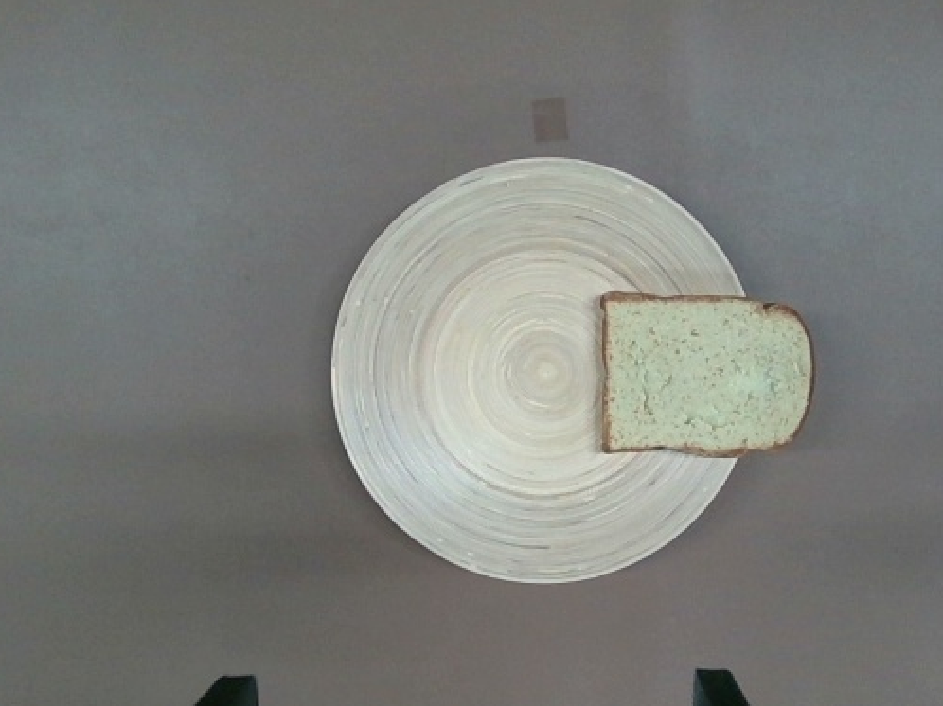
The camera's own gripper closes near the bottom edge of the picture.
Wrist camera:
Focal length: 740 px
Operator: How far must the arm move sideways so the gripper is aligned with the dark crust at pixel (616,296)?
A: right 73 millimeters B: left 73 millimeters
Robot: A
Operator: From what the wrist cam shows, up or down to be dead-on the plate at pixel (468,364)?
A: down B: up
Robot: B
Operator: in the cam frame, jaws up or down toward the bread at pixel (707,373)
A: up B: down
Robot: A
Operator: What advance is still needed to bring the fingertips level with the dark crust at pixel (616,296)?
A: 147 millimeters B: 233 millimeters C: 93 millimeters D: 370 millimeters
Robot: D
